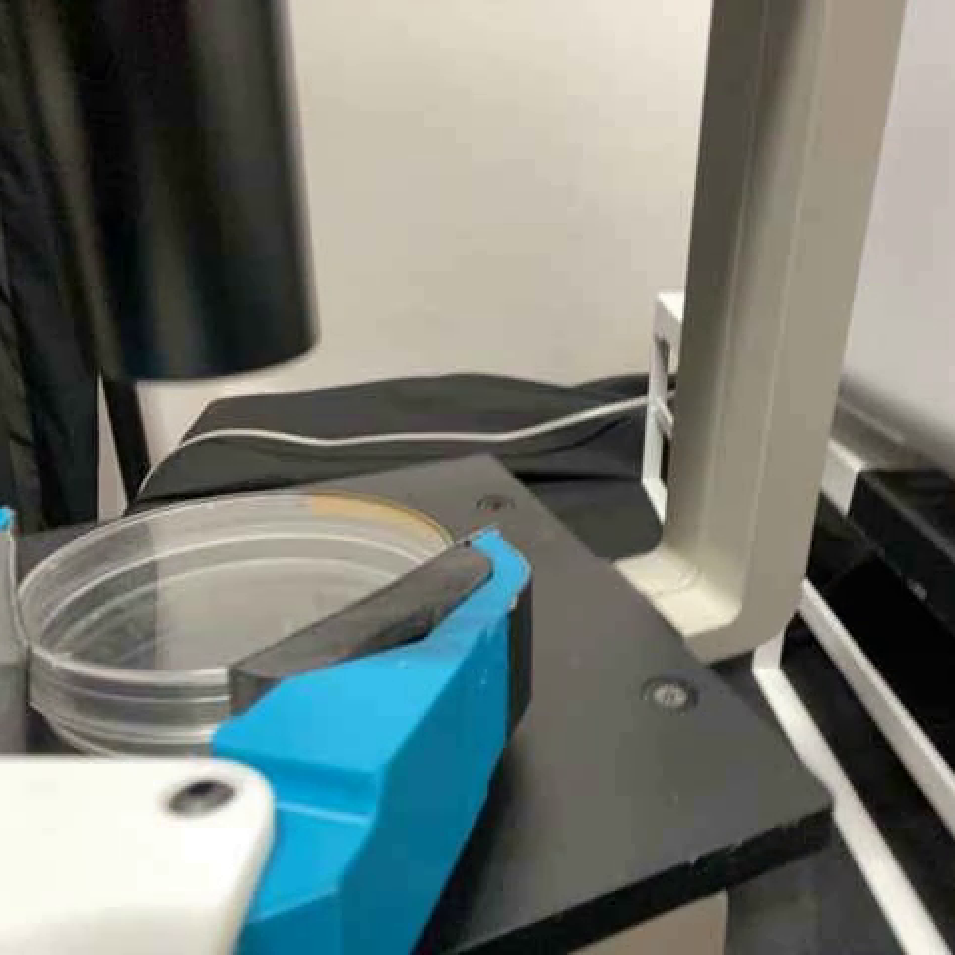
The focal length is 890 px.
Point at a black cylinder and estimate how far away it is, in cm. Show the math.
Pixel: (160, 98)
Opposite edges: (50, 194), (301, 167)
Size in pixels = √((301 - 50)² + (194 - 167)²) = 252 px
Real size ≈ 4.1 cm
Depth = focal length × real size / size in pixels = 890 × 4.1 / 252 = 14.5 cm
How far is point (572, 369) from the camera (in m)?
0.932
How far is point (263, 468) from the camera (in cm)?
76.6
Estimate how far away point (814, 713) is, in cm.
44.3
